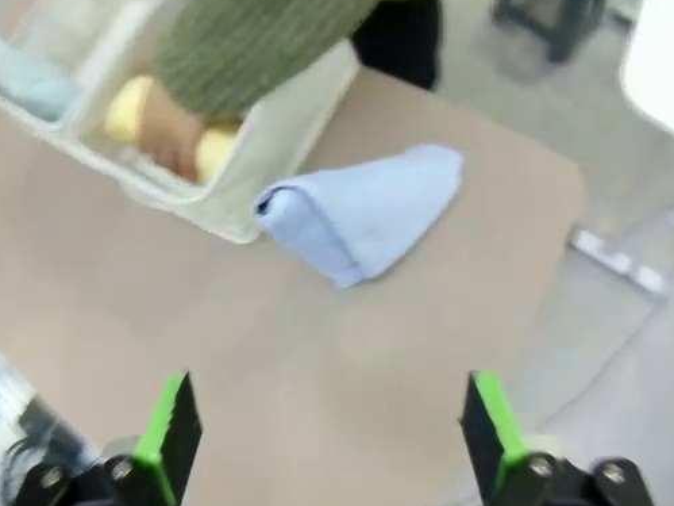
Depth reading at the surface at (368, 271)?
0.494 metres
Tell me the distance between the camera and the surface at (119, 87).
0.525 metres
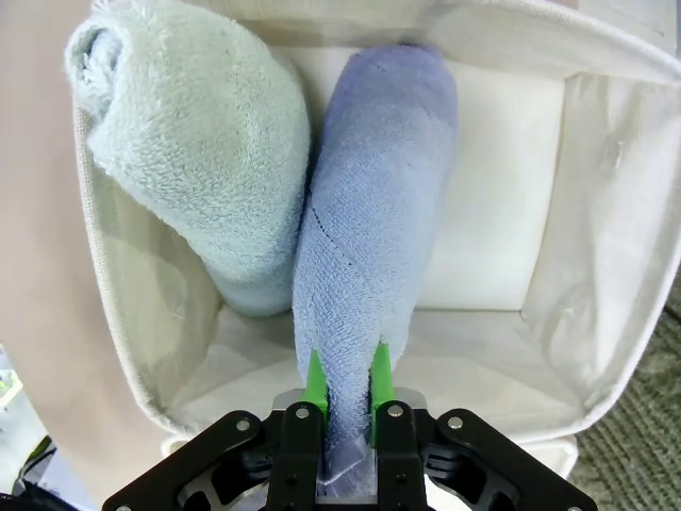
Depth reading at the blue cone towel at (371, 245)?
0.142 metres
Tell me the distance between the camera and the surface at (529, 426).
0.200 metres
